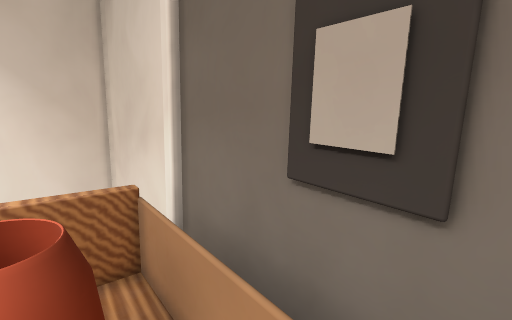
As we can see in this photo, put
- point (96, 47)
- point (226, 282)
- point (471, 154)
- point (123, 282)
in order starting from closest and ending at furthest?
point (471, 154)
point (226, 282)
point (123, 282)
point (96, 47)

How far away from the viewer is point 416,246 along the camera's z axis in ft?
0.971

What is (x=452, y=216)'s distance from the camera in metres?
0.268

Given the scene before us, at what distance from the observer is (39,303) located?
215 mm

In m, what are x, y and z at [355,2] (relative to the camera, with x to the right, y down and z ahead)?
(0.110, -0.175, 0.308)

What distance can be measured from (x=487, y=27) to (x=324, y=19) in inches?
6.51

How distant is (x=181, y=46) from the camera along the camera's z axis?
67.9 centimetres

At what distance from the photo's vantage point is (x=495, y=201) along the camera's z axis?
24.1 cm

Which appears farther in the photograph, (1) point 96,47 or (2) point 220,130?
(1) point 96,47

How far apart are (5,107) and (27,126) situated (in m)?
0.106

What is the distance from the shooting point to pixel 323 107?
342 millimetres

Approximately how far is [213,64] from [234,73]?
8.0 centimetres

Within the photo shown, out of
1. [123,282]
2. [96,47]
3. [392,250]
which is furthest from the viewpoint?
[96,47]

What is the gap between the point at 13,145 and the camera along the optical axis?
1.239 meters

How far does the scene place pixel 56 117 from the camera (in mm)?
1322

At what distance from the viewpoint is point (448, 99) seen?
0.816 ft

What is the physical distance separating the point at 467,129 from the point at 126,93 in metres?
1.181

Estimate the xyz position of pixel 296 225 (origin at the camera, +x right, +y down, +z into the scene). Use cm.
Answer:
(6.3, 10.2, 43.1)

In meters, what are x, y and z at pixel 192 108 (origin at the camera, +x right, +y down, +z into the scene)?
(-0.152, -0.123, 0.664)

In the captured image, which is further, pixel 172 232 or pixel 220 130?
pixel 220 130

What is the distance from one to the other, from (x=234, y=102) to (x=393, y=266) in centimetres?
37.1

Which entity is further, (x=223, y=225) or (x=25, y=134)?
(x=25, y=134)

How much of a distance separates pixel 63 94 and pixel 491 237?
160.7 centimetres
